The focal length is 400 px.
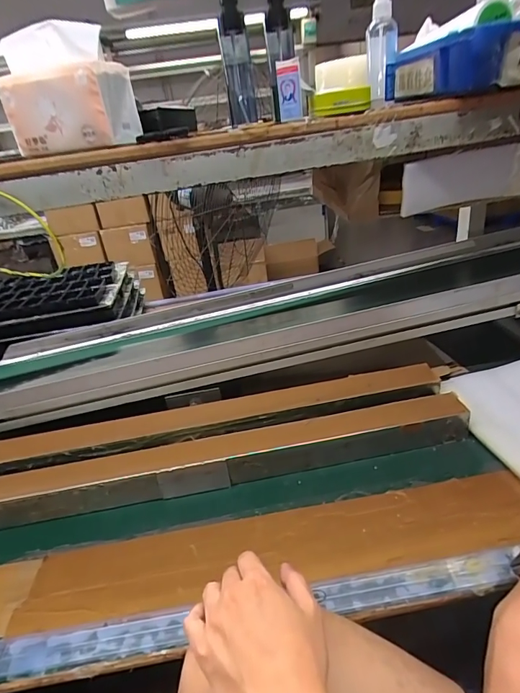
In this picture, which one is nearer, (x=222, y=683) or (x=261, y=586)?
(x=222, y=683)

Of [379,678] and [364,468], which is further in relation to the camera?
[364,468]

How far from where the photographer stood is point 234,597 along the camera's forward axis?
313 mm

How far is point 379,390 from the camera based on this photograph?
623mm

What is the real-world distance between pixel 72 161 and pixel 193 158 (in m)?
0.161

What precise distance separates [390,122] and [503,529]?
490 mm

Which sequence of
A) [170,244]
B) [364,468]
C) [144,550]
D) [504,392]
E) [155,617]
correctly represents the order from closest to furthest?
[155,617], [144,550], [364,468], [504,392], [170,244]

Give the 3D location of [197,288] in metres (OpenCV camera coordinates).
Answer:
(-0.218, -0.203, 1.401)

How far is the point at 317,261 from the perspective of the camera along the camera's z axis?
283.9 centimetres

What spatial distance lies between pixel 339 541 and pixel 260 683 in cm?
22.6

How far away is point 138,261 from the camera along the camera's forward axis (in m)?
2.482

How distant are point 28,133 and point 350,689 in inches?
26.47

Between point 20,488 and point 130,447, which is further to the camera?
point 130,447

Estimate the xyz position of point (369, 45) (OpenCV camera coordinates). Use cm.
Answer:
(12.9, -35.4, 47.2)

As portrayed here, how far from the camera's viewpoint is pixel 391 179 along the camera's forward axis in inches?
25.64

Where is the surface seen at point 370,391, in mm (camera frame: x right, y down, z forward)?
(172, 70, 625)

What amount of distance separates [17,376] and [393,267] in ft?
2.537

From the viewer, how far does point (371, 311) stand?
2.074 ft

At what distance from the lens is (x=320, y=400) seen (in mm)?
623

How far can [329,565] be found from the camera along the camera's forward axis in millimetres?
456

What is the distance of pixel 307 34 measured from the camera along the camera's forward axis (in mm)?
1586

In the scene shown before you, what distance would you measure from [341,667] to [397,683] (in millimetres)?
50

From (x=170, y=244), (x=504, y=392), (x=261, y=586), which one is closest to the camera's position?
(x=261, y=586)
